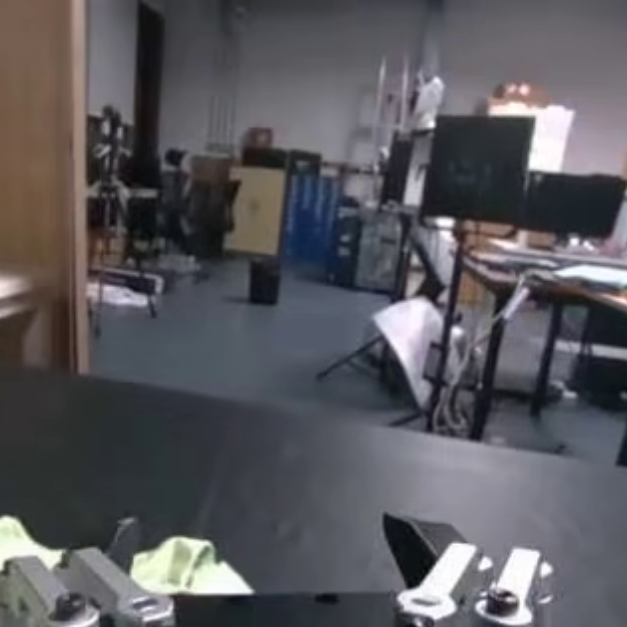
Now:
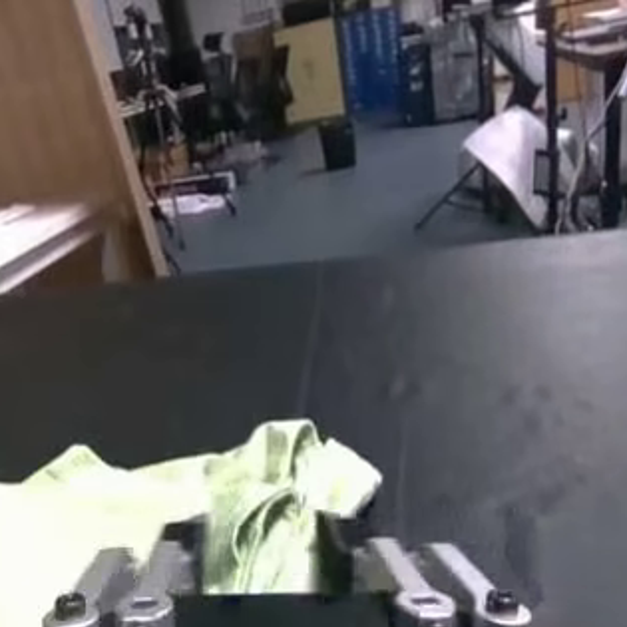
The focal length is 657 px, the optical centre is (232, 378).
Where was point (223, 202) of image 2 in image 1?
[147, 302]
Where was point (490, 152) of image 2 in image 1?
[394, 330]
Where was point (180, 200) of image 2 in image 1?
[106, 288]
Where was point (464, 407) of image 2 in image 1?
[332, 560]
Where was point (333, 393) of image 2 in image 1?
[229, 523]
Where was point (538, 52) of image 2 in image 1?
[448, 260]
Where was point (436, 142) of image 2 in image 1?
[350, 306]
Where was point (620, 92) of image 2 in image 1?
[505, 315]
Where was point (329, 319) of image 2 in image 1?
[236, 457]
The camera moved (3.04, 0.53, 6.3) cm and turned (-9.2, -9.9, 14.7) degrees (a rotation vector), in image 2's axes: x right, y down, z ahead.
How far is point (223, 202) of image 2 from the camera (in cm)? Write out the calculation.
In image 1: (147, 302)
Lens distortion: small
Corrected for the turn = (147, 302) rotated by (9.2, 9.9, -14.7) degrees = (229, 205)
Shift in x = 229 - 223 = 6 px, too small to triangulate
Estimated depth ≈ 451.8 cm
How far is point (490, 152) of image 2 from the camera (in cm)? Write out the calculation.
In image 1: (394, 330)
Lens distortion: small
Corrected for the turn = (394, 330) rotated by (9.2, 9.9, -14.7) degrees = (493, 157)
Shift in y = 157 - 152 = 5 px, too small to triangulate
Estimated depth ≈ 284.5 cm
